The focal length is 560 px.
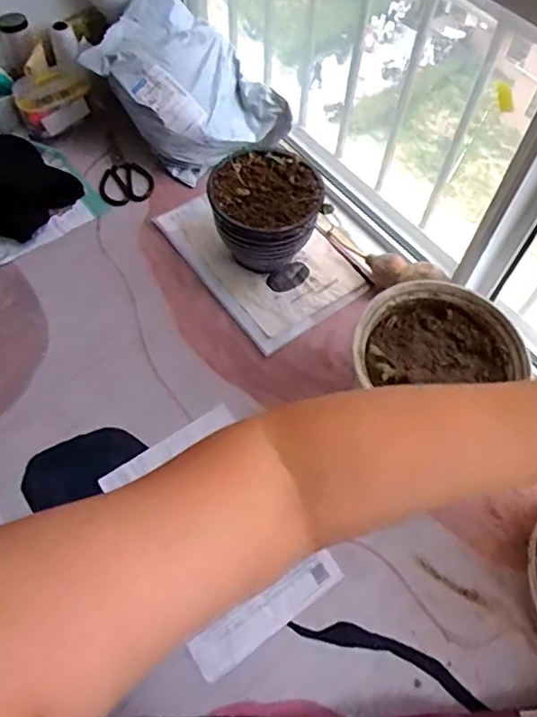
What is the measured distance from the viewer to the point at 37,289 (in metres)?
0.923

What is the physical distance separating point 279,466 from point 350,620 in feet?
1.789

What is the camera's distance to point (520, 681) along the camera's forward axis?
720 millimetres

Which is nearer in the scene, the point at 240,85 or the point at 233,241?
the point at 233,241

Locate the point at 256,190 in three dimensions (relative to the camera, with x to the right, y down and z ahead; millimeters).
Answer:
(-18, -267, 873)

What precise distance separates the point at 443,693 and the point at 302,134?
0.928 meters

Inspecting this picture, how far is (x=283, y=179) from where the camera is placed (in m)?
0.881

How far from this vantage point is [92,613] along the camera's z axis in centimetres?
21.8

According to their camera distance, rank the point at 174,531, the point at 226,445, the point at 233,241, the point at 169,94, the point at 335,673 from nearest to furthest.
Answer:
1. the point at 174,531
2. the point at 226,445
3. the point at 335,673
4. the point at 233,241
5. the point at 169,94

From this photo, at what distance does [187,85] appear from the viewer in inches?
39.41

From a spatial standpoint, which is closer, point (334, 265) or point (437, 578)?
point (437, 578)

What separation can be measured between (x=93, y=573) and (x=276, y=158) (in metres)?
0.793

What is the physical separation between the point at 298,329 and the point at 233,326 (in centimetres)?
10.8

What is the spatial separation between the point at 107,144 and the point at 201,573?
40.90 inches

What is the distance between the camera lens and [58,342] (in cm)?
89.7

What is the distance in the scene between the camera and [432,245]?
998 millimetres

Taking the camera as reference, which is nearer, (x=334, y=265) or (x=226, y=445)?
(x=226, y=445)

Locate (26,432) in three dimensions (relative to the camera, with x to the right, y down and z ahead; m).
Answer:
(-0.355, 0.106, 0.852)

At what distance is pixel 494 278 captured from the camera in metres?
0.835

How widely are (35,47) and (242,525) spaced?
1.088 metres

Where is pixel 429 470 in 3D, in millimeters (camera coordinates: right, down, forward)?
(85, 58, 300)

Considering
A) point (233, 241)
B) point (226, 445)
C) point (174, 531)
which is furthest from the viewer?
point (233, 241)

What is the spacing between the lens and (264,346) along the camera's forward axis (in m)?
0.906
